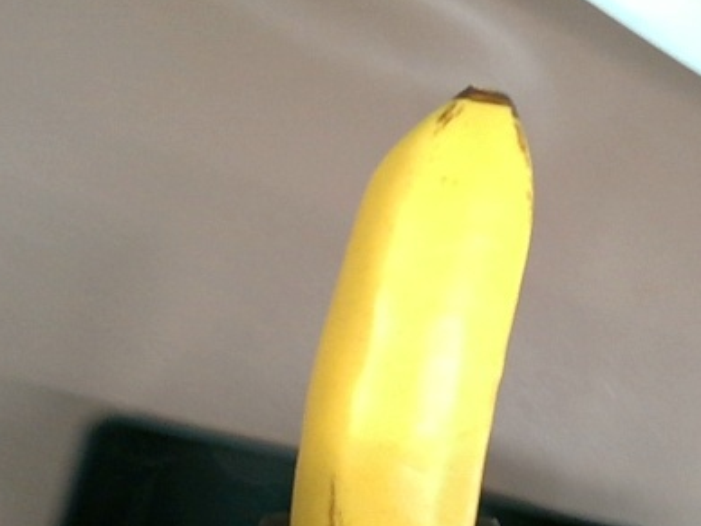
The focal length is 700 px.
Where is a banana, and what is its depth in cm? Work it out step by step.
Position in the image: (411, 353)
Endpoints: (307, 402), (491, 428)
Size in the image = sqrt((491 - 307)^2 + (428 - 402)^2) = 186 px
Actual size ≈ 3.6 cm
Distance from the camera = focal length * actual size / size in the image = 700 * 3.6 / 186 = 13.5 cm
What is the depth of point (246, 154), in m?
0.441
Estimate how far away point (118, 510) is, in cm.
40.8
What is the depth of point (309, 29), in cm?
45.6
